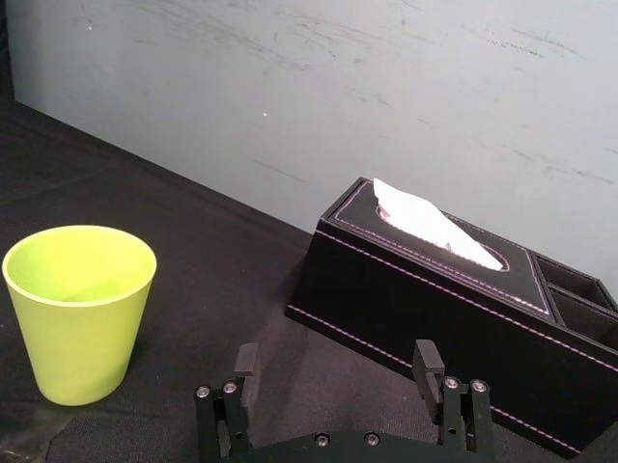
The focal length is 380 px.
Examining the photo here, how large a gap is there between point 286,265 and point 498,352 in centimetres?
20.2

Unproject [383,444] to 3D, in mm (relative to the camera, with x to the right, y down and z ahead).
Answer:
(22, 64, 116)

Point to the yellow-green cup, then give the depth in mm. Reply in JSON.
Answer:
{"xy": [80, 309], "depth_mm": 157}

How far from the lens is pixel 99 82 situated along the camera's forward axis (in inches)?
30.76

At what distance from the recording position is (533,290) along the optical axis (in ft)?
0.910

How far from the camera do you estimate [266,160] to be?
2.363 feet

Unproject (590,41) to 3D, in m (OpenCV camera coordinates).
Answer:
(0.364, -0.257, 0.495)

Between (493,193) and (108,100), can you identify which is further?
(108,100)

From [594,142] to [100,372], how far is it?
645 mm

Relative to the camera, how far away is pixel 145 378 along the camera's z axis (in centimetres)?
23.0

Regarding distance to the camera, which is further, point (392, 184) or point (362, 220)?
point (392, 184)

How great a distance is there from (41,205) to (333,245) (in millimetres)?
270

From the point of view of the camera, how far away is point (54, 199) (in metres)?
0.354

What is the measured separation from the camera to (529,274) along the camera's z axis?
11.88 inches

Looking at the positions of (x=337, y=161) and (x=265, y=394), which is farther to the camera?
(x=337, y=161)

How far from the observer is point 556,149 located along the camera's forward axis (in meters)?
0.553

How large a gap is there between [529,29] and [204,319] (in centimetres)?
55.7

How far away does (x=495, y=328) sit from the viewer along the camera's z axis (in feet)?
0.840
